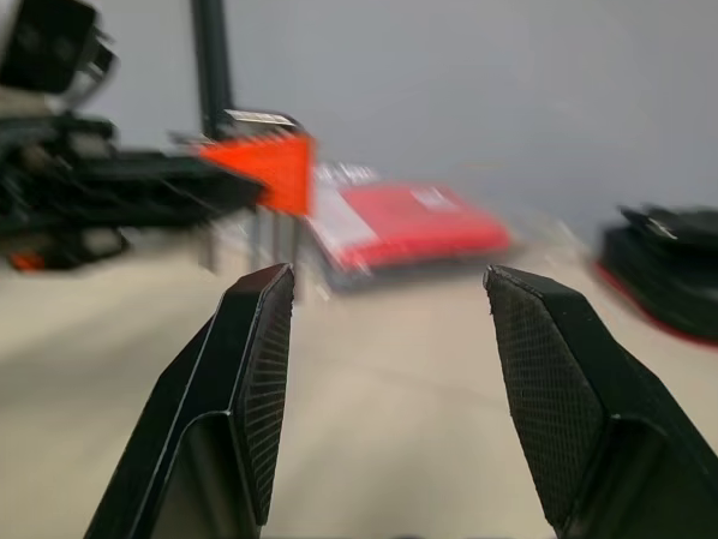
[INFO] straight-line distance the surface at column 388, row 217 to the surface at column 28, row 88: 14.1 in
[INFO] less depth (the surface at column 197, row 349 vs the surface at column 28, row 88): the surface at column 197, row 349
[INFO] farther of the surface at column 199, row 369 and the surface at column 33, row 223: the surface at column 33, row 223
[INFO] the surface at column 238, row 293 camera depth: 3.0 in
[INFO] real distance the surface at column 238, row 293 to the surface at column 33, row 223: 5.5 in
